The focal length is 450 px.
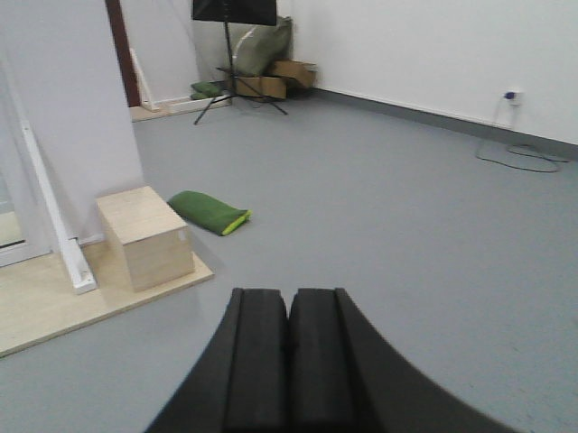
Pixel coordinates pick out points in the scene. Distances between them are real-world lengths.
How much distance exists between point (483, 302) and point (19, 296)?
1.68 meters

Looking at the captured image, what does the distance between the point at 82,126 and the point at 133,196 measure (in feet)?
1.15

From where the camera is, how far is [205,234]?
6.850 feet

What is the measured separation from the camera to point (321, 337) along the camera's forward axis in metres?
0.11

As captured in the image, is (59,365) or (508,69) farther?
(508,69)

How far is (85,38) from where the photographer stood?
1774 mm

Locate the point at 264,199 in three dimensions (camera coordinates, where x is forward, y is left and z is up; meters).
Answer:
(2.400, 0.131, 0.003)

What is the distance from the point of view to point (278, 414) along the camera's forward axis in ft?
0.29

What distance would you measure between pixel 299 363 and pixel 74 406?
54.49 inches

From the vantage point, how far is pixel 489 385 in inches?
48.88

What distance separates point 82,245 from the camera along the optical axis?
2.00 m

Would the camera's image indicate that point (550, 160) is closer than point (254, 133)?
Yes

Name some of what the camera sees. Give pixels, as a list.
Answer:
- cable (516, 150)

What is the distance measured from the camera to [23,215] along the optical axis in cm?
185.2

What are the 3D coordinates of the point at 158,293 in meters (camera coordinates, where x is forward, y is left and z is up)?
(1.654, 0.479, -0.345)

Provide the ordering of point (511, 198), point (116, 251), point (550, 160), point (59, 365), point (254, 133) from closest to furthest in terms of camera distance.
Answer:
point (59, 365) → point (116, 251) → point (511, 198) → point (550, 160) → point (254, 133)

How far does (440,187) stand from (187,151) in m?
1.77

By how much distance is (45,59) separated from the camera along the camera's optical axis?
1.73 meters
